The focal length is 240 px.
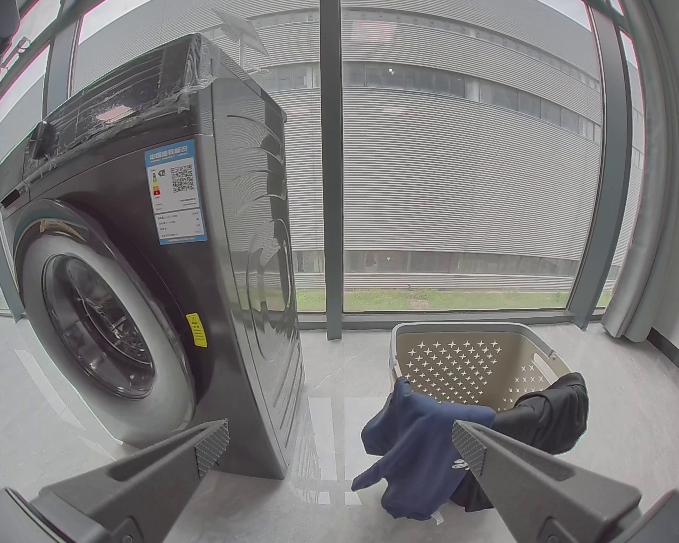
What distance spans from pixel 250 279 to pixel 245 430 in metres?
0.288

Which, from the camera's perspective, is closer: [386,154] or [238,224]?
[238,224]

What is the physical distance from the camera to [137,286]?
0.735 feet

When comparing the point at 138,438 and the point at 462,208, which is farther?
the point at 462,208

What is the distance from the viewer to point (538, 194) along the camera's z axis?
0.978 meters

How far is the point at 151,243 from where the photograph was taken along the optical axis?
0.817 feet

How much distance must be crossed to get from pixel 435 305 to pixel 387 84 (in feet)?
3.370

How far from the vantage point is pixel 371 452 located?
0.456 meters

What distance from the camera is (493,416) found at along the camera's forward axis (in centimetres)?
29.0

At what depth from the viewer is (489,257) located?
3.594ft

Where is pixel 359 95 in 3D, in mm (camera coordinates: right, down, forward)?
(80, -699, 861)

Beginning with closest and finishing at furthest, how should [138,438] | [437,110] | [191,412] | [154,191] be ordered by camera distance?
[154,191]
[191,412]
[138,438]
[437,110]

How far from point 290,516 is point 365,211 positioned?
105.9cm

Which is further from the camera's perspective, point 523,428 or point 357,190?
point 357,190

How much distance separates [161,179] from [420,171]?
963 millimetres

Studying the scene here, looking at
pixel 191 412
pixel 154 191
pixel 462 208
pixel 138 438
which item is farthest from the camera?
pixel 462 208

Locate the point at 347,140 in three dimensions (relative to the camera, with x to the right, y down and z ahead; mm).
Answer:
(35, -526, 925)

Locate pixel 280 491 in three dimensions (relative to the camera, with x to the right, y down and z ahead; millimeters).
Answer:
(-145, 534, 439)

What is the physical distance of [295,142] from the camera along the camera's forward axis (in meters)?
0.894

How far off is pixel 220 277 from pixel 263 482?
0.557 meters

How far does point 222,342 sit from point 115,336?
0.392 m

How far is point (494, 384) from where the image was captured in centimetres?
57.3

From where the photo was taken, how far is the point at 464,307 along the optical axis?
3.915 ft
